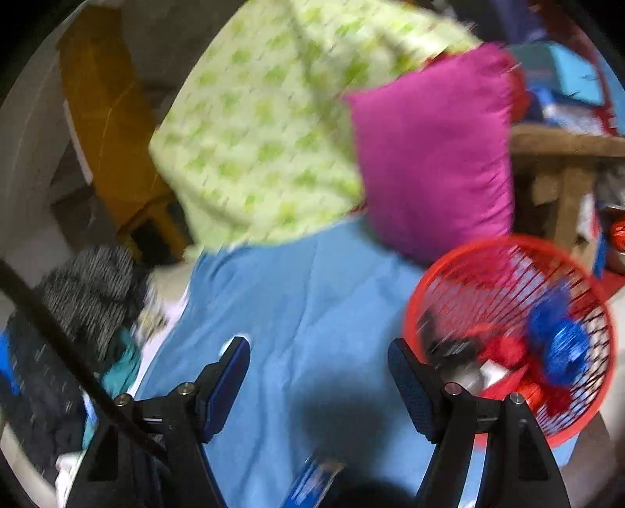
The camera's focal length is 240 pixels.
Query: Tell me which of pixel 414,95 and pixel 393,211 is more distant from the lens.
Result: Pixel 393,211.
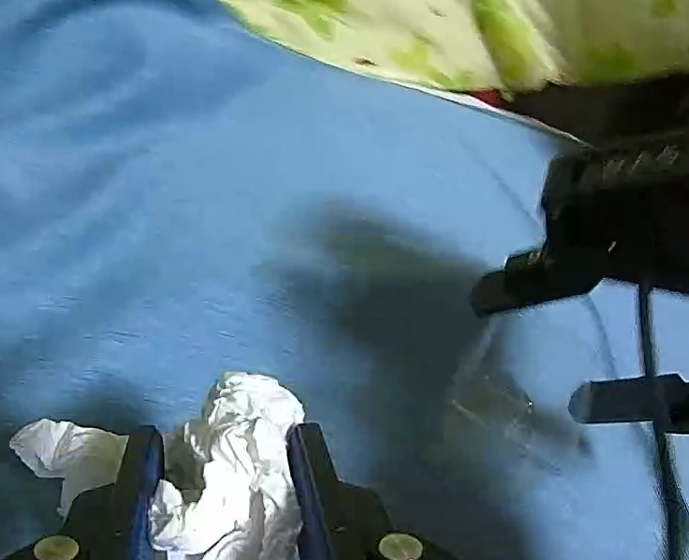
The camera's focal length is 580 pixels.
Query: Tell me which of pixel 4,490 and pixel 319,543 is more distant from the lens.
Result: Pixel 4,490.
